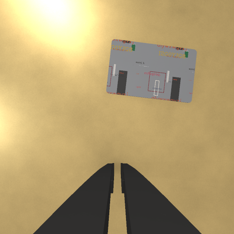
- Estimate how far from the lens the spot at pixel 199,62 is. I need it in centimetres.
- 14.0 centimetres
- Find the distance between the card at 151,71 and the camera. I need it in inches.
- 5.4 inches
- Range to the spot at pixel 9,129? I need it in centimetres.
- 13.5 centimetres
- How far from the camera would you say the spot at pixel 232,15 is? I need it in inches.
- 5.6 inches
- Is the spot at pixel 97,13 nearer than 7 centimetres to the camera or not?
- no
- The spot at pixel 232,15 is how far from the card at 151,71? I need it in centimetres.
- 10.2 centimetres
